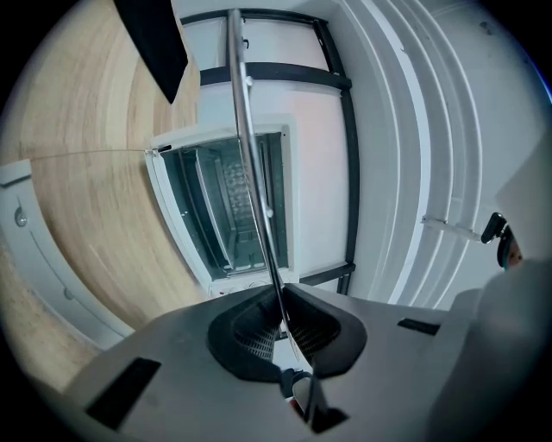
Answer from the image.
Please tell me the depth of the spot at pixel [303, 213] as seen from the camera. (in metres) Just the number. 0.972
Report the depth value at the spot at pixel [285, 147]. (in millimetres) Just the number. 200
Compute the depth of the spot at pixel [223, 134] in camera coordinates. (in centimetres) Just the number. 17.1
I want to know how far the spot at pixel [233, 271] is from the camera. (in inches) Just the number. 13.0
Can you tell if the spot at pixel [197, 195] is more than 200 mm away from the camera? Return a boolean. true
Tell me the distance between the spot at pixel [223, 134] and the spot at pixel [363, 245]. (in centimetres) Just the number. 123.0
